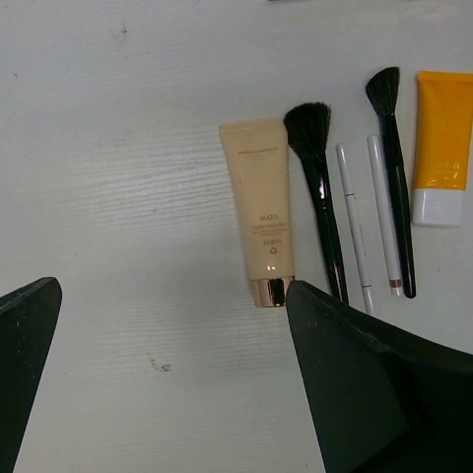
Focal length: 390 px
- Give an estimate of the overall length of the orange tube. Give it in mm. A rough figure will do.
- 115 millimeters
